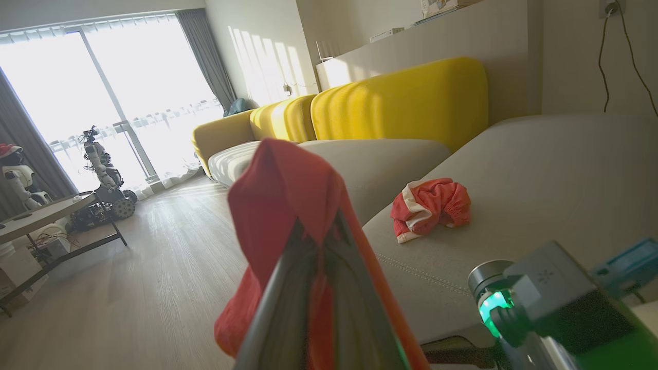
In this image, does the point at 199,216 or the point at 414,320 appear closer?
the point at 414,320

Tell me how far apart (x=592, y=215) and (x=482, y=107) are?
90.4 cm

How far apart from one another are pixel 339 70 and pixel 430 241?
5.898 feet

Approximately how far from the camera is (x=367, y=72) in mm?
1796

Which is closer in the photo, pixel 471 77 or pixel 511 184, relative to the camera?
pixel 511 184

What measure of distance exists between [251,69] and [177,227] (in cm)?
209.8

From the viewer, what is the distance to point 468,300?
411 millimetres

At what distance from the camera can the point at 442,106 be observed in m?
1.15

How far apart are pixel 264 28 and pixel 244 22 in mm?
463

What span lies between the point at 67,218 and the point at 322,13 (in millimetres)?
3291

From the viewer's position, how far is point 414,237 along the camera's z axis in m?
0.54

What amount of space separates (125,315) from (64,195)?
249.3 cm

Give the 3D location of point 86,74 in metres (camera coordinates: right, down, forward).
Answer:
(-2.846, -1.228, 2.853)

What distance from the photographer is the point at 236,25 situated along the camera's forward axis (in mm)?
3034

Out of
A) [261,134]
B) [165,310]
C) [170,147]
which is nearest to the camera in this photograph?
[165,310]

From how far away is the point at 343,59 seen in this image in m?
1.93

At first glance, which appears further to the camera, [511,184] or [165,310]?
[165,310]

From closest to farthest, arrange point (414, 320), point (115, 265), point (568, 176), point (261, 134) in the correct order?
1. point (414, 320)
2. point (568, 176)
3. point (115, 265)
4. point (261, 134)

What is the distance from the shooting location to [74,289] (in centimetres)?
148.3

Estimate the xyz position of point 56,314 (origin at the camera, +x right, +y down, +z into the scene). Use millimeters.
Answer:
(-1458, 745, 1266)

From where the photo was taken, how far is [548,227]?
1.478 feet

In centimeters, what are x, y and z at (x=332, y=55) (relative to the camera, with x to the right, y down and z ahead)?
(5.8, -112.6, 230.0)

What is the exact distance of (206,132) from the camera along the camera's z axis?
2724mm
